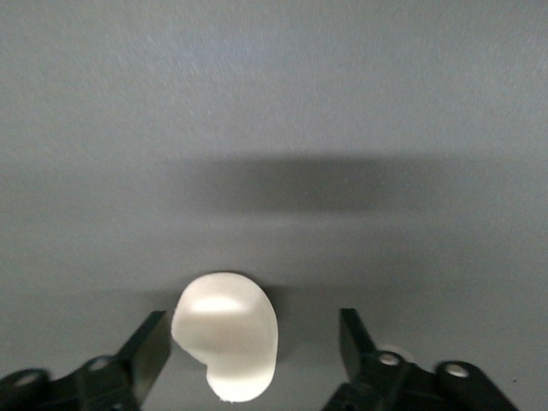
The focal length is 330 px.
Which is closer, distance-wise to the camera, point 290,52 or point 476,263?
point 290,52

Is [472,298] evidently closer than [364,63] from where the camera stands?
No

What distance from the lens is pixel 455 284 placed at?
0.176m

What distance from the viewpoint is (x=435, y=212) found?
165 mm

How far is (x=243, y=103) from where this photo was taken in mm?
148

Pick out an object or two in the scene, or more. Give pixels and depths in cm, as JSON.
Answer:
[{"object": "bun", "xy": [227, 335], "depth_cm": 15.4}]

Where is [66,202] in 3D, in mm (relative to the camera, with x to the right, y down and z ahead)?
(-101, -3, 158)

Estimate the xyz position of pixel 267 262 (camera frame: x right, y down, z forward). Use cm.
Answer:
(-0.5, 2.7, 16.9)

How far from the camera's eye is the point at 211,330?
6.02 inches

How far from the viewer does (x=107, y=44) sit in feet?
0.459

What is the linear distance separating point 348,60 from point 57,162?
0.460 feet

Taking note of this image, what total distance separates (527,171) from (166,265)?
0.605 feet

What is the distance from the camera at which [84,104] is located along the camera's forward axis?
0.479ft

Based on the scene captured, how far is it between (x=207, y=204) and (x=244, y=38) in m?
0.075

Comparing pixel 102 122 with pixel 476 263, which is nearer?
pixel 102 122

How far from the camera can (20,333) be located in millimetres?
176

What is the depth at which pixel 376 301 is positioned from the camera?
177mm

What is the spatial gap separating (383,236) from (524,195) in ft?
0.240
